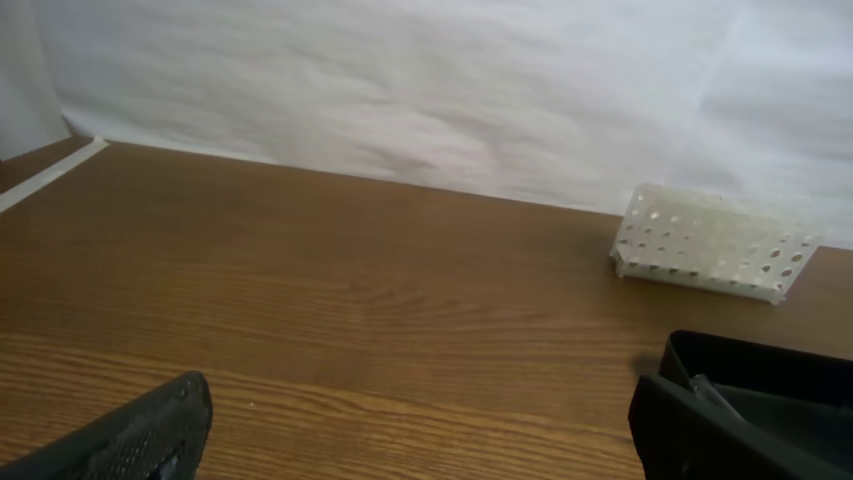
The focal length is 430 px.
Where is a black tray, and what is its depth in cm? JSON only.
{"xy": [772, 354], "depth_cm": 33.6}
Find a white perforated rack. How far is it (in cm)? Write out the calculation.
Position in the image: (712, 240)
Opposite edges: (618, 227), (808, 261)
Size in the image = √((808 − 618)² + (261 − 227)²) = 193 px
Physical size ≈ 19.9 cm
Distance = focal length × physical size ÷ size in the image = 430 × 19.9 ÷ 193 = 44.3 cm
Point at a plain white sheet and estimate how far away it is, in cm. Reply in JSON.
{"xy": [399, 80], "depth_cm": 57.2}
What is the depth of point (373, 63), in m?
0.56
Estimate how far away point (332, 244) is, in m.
0.47
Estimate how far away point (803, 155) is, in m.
0.57
